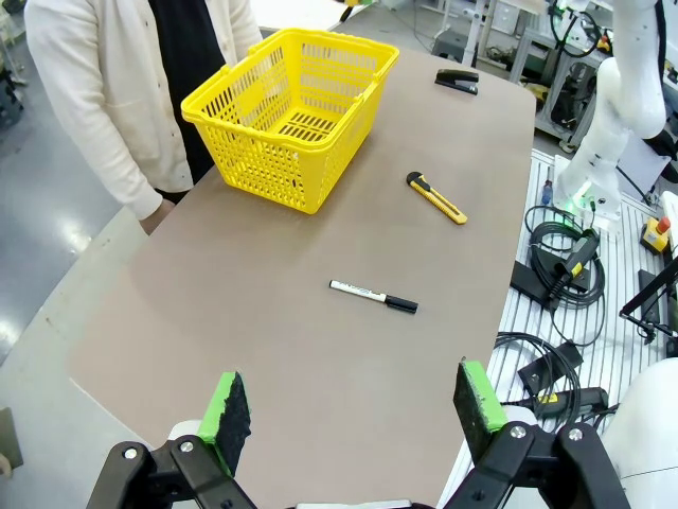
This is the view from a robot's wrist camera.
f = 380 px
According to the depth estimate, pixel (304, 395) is 491 mm from the camera.
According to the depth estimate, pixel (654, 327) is 637 mm from the camera.
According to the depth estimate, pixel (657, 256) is 819 mm from the camera.
